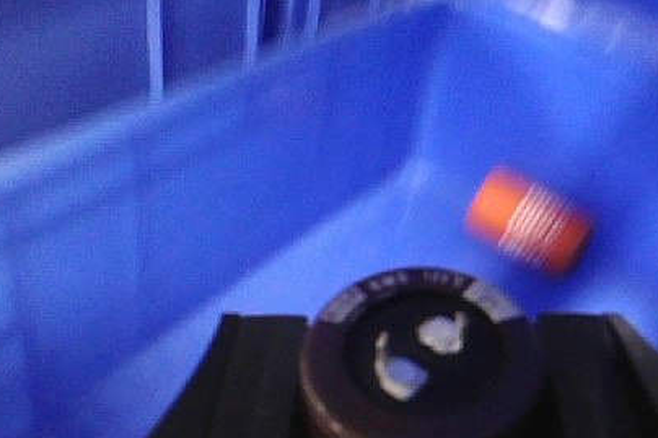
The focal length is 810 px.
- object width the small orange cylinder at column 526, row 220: 2.1 inches.
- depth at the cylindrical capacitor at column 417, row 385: 3.7 inches.
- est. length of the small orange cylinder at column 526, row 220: 3.2 inches.
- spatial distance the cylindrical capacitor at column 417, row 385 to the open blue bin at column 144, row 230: 13.2 inches.
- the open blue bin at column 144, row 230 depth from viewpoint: 15.7 inches.
